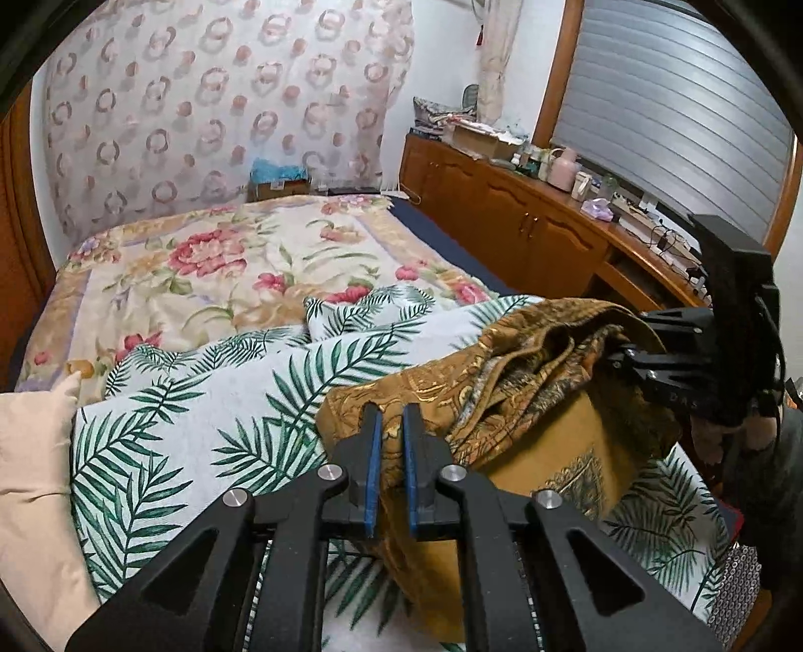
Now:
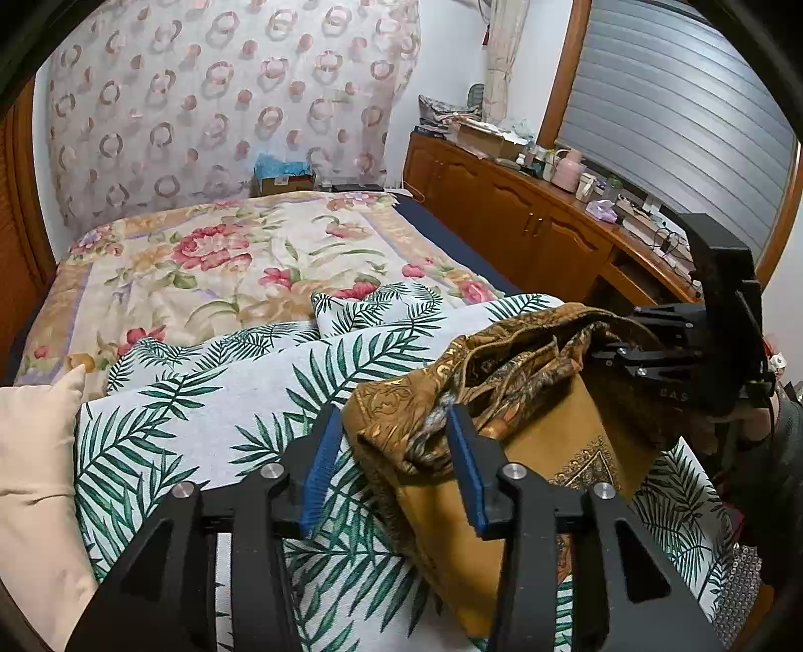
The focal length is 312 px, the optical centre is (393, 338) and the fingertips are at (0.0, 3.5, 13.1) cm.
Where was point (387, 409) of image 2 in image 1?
[357, 413]
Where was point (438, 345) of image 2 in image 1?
[419, 349]
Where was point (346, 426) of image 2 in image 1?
[320, 429]
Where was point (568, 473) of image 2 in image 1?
[559, 481]
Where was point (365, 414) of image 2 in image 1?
[335, 418]
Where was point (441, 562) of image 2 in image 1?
[414, 564]
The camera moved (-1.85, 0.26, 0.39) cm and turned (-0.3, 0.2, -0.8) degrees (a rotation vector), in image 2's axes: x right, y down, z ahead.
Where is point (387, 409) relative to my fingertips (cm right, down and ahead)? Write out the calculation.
Same point in image 1: (357, 413)
Lens distortion: small
With the camera's turn undone = (357, 413) rotated by (0.3, -0.2, 0.8) degrees = (355, 411)
Disparity in x = 355 - 387 = -32 px
Pixels from centre = 355 - 393 = -38 px
Depth = (focal length · move right - pixels from centre · move ahead) / disparity = (312 · (-1.85) - (-38) · 0.39) / (-32) = (-577.2 - (-14.82)) / (-32) = -562.38 / (-32) = 17.6 cm
Right of the camera = (x - centre x) · depth / focal length = (387 - 393) · 17.6 / 312 = -0.3 cm
Down from the camera = (y - centre y) · depth / focal length = (409 - 338) · 17.6 / 312 = 4.0 cm
From the fingertips = (right, down, depth) - fingertips = (-0.3, 4.0, 17.6) - (0.0, 3.5, 13.1) = (-0.3, 0.5, 4.5) cm
Would closing now pinch that exact spot? no
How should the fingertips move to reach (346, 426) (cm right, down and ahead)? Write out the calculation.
Same point in image 1: (320, 429)
Lens distortion: too large to triangulate
Depth ≈ 18.1 cm
Right of the camera ≈ -2.8 cm
Down from the camera ≈ 5.3 cm
From the fingertips = (right, down, depth) - fingertips = (-2.8, 5.3, 18.1) - (0.0, 3.5, 13.1) = (-2.8, 1.8, 5.0) cm
Would closing now pinch that exact spot? no
